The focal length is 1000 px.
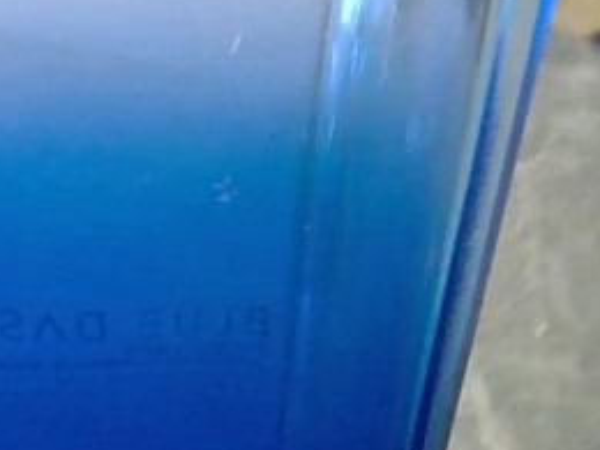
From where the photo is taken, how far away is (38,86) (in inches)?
3.14

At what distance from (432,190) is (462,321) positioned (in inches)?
0.58

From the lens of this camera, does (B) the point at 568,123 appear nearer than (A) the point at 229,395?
No

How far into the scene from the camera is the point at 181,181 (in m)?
0.085

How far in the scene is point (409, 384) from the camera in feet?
0.319

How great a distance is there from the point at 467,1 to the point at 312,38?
0.042 ft

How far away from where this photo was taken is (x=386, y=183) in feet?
0.291

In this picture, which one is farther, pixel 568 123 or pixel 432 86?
pixel 568 123

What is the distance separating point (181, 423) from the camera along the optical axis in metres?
0.094

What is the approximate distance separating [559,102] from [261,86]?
506mm

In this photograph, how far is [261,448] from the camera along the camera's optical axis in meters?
0.097

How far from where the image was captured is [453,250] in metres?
0.093

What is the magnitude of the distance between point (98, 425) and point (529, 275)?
478mm

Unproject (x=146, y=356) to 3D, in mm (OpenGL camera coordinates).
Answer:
(-14, -12, -91)

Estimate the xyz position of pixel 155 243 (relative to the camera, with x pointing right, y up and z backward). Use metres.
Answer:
(-0.013, -0.002, -0.087)

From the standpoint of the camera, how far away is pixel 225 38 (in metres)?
0.081

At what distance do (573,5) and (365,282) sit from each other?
366 millimetres

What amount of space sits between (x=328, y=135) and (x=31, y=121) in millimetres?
25

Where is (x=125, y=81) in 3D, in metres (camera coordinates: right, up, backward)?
(-0.014, 0.011, -0.081)

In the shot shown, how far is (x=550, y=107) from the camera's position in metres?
0.574
